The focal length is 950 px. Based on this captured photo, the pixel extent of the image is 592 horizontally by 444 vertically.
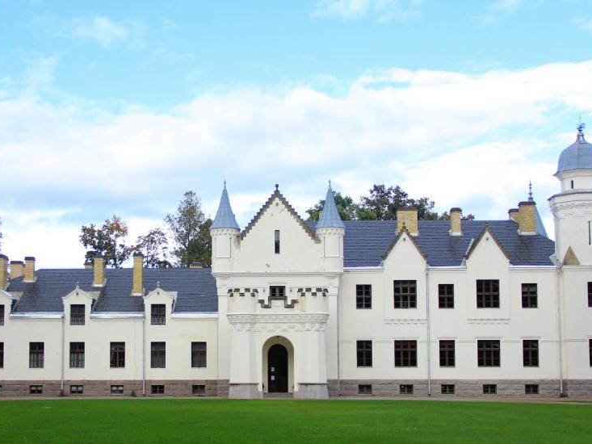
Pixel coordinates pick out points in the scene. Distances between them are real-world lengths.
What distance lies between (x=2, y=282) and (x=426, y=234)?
73.9 ft

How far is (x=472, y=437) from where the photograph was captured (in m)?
23.1

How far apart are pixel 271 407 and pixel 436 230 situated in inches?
759

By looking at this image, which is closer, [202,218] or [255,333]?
[255,333]

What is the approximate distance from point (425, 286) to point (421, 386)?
497cm

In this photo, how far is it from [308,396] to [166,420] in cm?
1699

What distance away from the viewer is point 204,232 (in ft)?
241

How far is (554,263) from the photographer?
48.0m

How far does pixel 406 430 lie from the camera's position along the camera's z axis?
24545 mm

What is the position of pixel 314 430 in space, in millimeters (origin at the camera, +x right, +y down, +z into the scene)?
(473, 5336, 24297)

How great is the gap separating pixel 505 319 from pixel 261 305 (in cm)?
1259

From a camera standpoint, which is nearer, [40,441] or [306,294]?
[40,441]

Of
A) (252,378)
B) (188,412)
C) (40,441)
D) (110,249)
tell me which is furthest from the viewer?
(110,249)

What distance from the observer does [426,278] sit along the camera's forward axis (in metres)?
48.0

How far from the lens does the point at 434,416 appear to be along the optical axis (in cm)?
2957

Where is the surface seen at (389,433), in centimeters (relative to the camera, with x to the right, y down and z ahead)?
(233, 526, 2376)

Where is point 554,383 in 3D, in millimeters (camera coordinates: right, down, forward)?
(12709, 7973, 47347)

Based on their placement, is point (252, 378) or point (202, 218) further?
point (202, 218)

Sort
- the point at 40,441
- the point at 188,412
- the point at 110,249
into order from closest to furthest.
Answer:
the point at 40,441, the point at 188,412, the point at 110,249

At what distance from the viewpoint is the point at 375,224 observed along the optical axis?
51.1m

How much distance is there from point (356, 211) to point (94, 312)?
26695 mm

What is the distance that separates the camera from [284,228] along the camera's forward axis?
153 ft

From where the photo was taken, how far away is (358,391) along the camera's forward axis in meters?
47.5
